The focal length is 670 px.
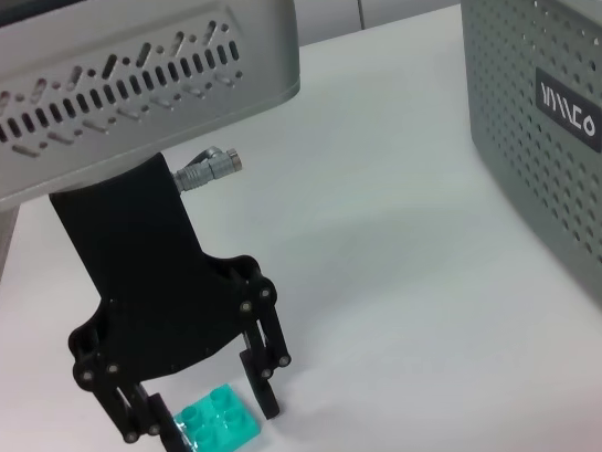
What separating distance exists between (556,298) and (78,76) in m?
0.263

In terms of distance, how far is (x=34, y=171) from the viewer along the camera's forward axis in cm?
19.9

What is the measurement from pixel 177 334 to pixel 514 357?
16.6cm

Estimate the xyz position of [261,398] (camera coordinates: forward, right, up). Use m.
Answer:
(0.316, -0.018, -0.081)

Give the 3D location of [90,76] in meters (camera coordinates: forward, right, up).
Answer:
(0.191, -0.059, 0.042)

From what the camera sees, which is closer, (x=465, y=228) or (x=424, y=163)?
(x=465, y=228)

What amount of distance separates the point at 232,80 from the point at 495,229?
24.2 cm

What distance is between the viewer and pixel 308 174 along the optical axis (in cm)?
48.4

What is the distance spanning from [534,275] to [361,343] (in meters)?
0.102

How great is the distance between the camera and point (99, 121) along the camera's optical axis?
0.198 metres

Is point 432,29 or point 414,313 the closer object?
point 414,313

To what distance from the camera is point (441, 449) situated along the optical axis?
0.296 metres

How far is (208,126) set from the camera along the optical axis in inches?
8.25

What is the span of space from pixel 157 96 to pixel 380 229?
24.3cm

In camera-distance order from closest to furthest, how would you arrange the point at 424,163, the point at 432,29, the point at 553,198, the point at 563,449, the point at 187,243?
the point at 187,243, the point at 563,449, the point at 553,198, the point at 424,163, the point at 432,29

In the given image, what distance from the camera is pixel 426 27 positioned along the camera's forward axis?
0.634m

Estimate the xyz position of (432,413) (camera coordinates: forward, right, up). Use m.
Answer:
(0.311, 0.061, -0.087)

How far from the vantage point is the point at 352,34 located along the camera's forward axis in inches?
25.83

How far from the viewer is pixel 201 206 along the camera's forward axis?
48.2cm

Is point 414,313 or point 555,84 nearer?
point 555,84

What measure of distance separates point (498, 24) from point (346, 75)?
0.840 feet

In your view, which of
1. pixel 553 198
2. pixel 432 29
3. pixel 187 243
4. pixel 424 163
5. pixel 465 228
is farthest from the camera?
pixel 432 29

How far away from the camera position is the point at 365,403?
1.059 feet
